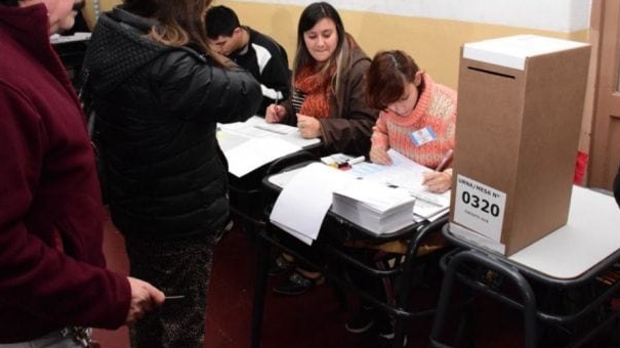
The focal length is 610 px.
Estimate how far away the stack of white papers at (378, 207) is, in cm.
162.1
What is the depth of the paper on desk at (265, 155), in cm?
226.8
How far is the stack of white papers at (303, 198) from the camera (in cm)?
174.9
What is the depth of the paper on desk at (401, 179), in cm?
190.5
